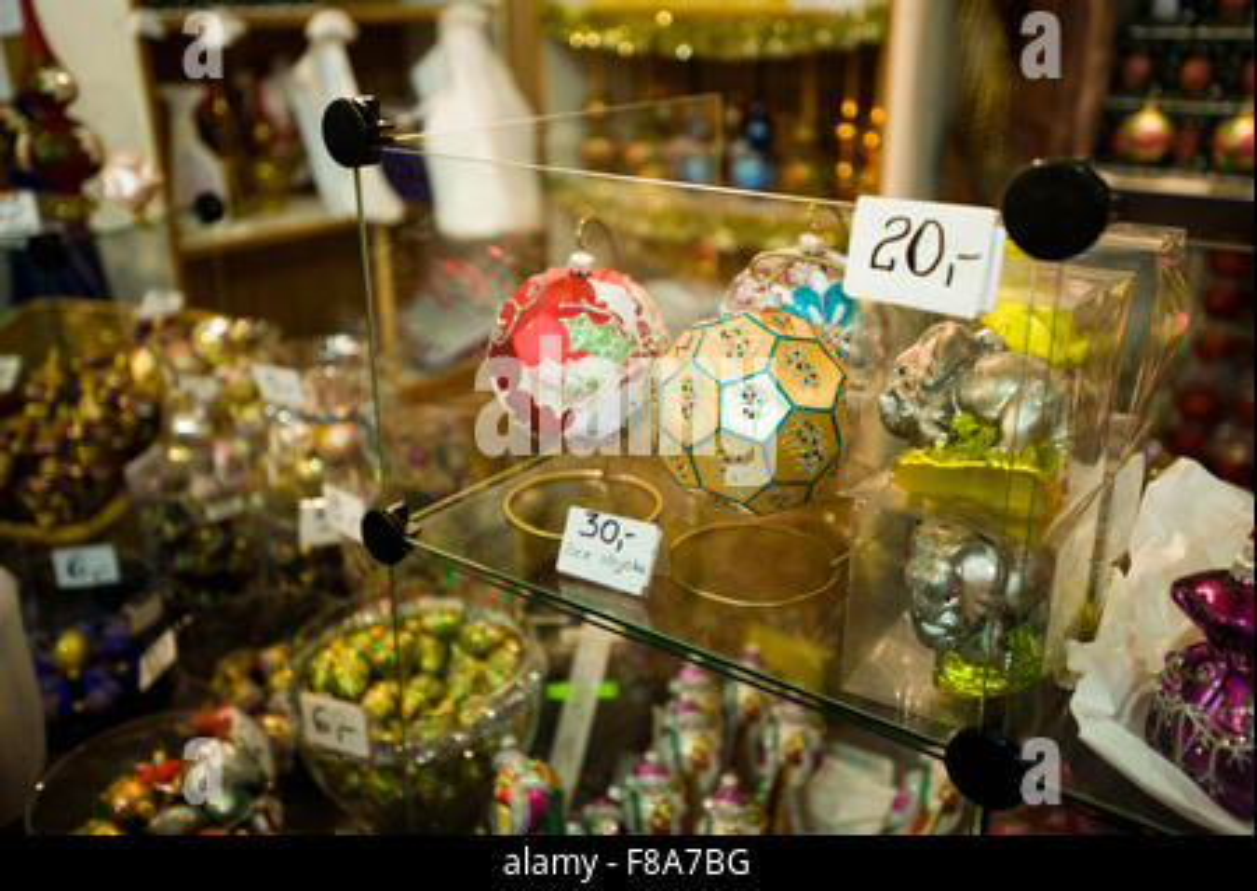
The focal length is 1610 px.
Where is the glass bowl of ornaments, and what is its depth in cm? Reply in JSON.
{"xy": [157, 783], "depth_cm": 101.5}
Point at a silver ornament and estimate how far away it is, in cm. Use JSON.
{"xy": [973, 389], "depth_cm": 71.2}
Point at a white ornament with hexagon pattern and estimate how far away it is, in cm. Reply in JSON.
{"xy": [750, 409], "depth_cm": 78.2}
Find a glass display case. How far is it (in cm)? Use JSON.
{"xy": [761, 431], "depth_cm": 78.2}
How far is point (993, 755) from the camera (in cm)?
68.4
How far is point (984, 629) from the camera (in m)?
0.713
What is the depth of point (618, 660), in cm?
111.6
